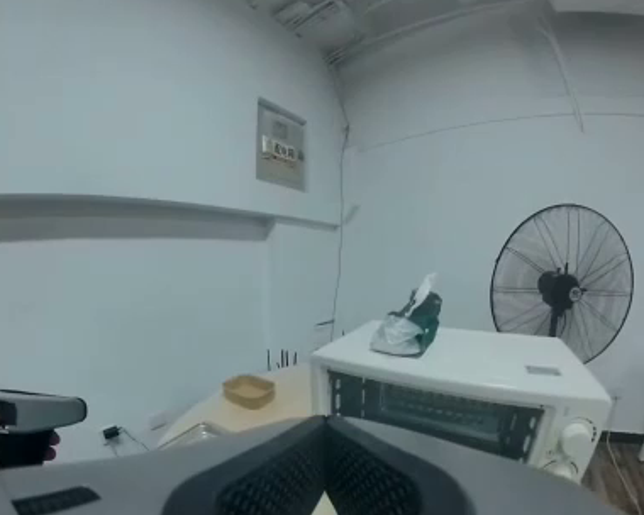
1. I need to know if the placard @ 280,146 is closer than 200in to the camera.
Yes.
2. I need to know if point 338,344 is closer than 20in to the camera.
Yes.
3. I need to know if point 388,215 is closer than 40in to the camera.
No.
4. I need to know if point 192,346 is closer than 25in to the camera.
No.
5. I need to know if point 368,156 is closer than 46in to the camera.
No.
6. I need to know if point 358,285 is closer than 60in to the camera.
No.
